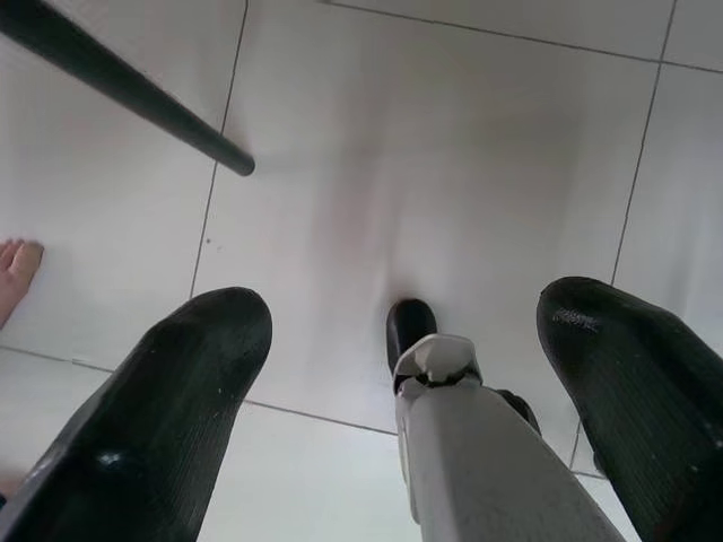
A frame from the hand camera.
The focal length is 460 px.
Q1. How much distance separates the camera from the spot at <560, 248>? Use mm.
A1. 642 millimeters

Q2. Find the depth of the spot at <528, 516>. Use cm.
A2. 14.6 centimeters

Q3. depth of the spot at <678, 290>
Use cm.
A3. 63.1 centimeters

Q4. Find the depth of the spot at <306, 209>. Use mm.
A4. 670 millimeters

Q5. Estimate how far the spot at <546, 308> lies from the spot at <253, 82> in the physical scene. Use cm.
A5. 67.2 centimeters

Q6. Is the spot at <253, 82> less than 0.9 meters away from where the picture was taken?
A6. yes

